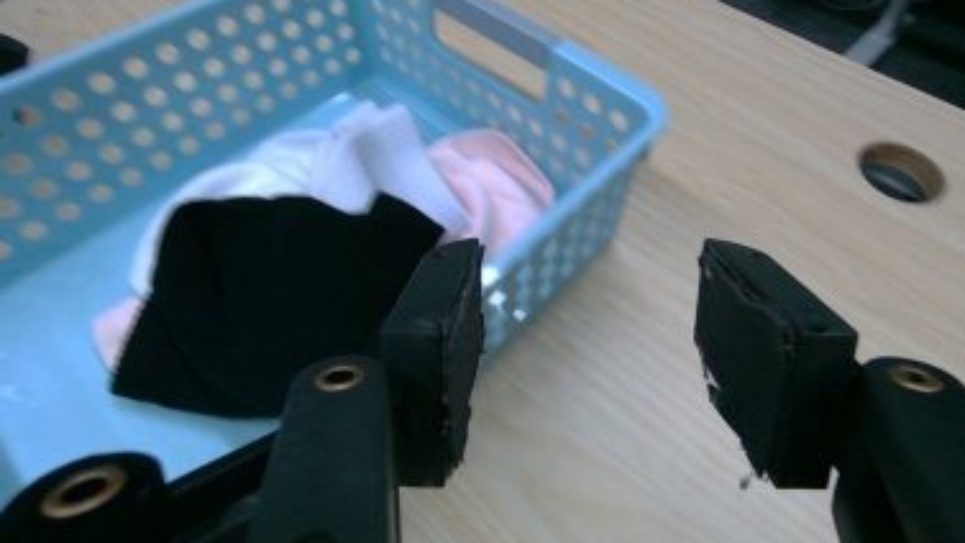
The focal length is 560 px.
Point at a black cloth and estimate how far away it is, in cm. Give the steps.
Pixel: (285, 270)
Opposite edges: (239, 417), (313, 201)
Size in pixels = sqrt((313 - 239)^2 + (417 - 201)^2) = 228 px
Real size ≈ 9.1 cm
Depth = focal length * real size / size in pixels = 560 * 9.1 / 228 = 22.4 cm
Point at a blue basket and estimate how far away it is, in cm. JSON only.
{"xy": [311, 39], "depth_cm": 30.7}
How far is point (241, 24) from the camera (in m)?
0.27
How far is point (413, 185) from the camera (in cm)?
25.9
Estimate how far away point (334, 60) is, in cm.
32.5
